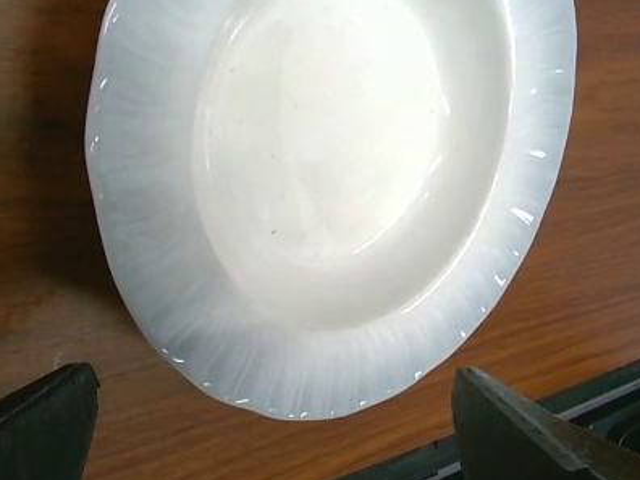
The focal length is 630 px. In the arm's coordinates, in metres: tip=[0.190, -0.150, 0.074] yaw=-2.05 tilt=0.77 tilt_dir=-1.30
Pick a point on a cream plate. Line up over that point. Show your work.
Cream plate: at (332, 97)
Spot straight below the gripper: (209, 330)
Offset right in the image ≈ 0.059 m
Offset up in the image ≈ 0.057 m
Image right, in the arm's axes = (cos(yaw), sin(yaw)) = (cos(-2.05), sin(-2.05)) = (-0.461, -0.887)
Image up, in the arm's axes = (-sin(yaw), cos(yaw)) = (0.887, -0.461)
Move = offset right * image right + offset up * image up = 0.059 * (-0.461, -0.887) + 0.057 * (0.887, -0.461) = (0.023, -0.079) m
Goal = tip + move = (0.190, -0.150) + (0.023, -0.079) = (0.213, -0.229) m
Distance to move = sqrt(0.023^2 + (-0.079)^2) = 0.082 m
Lined up already (within 0.02 m)? 0.082 >= 0.02, so no
